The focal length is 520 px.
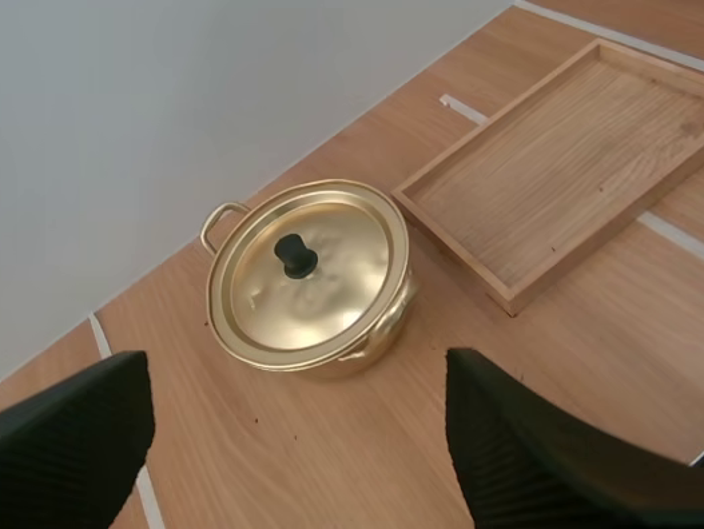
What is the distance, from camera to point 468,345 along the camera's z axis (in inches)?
15.66

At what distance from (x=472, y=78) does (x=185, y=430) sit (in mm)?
458

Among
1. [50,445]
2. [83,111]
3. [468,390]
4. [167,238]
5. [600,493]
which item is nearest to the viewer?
[600,493]

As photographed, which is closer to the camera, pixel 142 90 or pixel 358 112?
pixel 142 90

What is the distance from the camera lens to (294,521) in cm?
37.2

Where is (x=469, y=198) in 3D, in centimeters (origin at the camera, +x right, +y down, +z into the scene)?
(10.5, -5.9, 46.2)

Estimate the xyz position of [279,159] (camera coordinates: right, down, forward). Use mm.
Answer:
(-80, -117, 576)

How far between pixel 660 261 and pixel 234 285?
1.069 ft

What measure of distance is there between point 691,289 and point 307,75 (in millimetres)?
393

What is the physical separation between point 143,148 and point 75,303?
190 millimetres

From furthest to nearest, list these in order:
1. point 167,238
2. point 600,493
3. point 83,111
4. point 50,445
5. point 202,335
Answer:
point 167,238, point 202,335, point 83,111, point 50,445, point 600,493

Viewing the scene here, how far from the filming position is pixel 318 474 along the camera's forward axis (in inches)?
15.12

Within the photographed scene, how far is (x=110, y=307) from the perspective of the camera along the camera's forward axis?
22.17 inches

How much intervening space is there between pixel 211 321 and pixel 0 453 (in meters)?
0.333

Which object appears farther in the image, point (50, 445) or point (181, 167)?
point (181, 167)

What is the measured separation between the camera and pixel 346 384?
1.364 feet

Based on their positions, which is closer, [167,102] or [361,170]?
[167,102]

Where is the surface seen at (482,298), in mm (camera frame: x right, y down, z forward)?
(104, 27, 414)

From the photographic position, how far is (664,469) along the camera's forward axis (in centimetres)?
6.5

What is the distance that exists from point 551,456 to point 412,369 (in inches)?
13.34

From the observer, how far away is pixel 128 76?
43.9 cm

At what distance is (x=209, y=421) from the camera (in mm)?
442

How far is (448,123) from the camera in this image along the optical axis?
21.20 inches
